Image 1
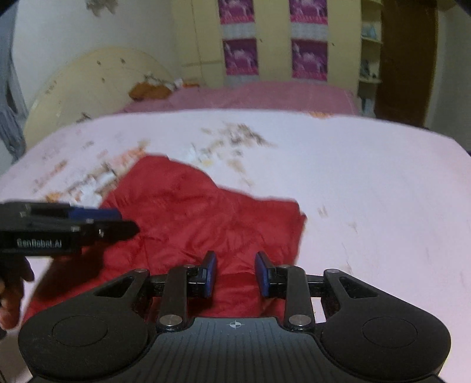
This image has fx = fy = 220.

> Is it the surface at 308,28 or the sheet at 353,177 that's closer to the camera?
sheet at 353,177
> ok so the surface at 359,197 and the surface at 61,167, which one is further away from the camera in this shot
surface at 61,167
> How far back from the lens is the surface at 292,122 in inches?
19.7
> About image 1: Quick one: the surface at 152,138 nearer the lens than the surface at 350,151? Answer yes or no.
No
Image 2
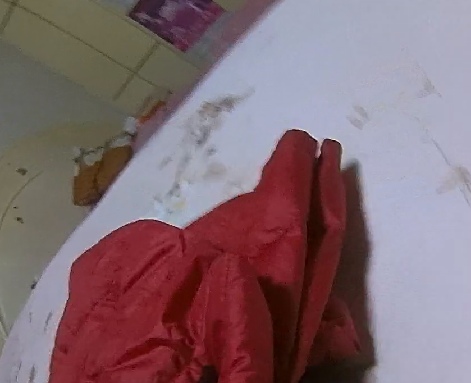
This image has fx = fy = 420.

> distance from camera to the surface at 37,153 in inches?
83.6
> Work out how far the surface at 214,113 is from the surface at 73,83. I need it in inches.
98.7
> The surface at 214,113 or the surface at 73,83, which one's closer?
surface at 214,113
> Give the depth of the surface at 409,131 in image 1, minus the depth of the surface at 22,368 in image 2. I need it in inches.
-11.8
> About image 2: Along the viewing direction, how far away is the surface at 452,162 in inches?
8.0
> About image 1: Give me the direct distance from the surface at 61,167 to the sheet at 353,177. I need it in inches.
28.2
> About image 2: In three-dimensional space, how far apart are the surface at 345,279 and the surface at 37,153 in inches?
87.8
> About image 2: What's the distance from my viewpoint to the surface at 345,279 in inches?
8.9
